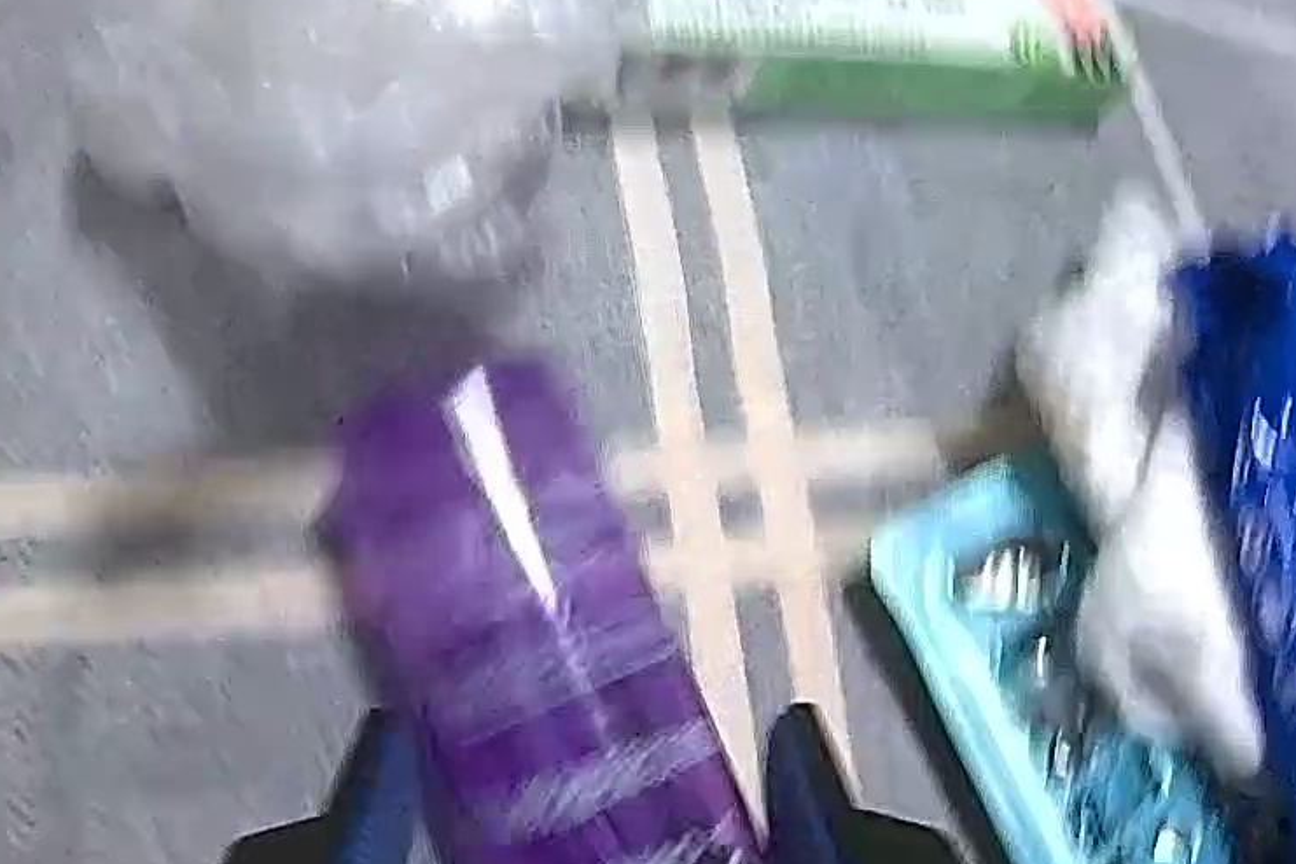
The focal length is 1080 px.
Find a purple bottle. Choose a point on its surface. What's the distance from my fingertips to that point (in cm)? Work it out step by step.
Where the fingertips would meet: pixel (580, 762), depth: about 13.1 cm
Purple bottle: pixel (590, 821), depth: about 10.4 cm
Forward = object depth - fingertip depth = 10.4 - 13.1 = -2.7 cm
Right of the fingertips: about 0.1 cm
Down from the fingertips: about -0.1 cm
Distance = sqrt(forward^2 + right^2 + down^2) = sqrt((-2.7)^2 + 0.1^2 + (-0.1)^2) = 2.7 cm
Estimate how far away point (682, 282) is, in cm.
16.7
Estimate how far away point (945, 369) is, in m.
0.17
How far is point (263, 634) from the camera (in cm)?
13.2
